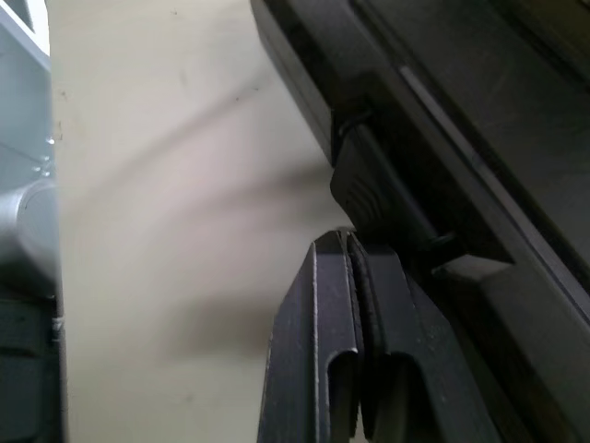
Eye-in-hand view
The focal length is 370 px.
Input: From the camera, how far is the surface at <502, 254>? Reply in plain English.
Output: Relative to the camera, the surface at <502, 254> sits at a depth of 67 mm.
Input: What depth does the camera see the surface at <321, 317> at? Reply in plain English.
Output: In this image, the depth of the surface at <321, 317> is roughly 62 mm.
Input: How far away from the viewer does the surface at <484, 308> sit? Reply in plain English.
Output: The distance from the camera to the surface at <484, 308> comes out to 69 mm.
Input: Tell me whether the surface at <201, 209> is closer to the camera than the surface at <353, 186>. (Y/N)
Output: N
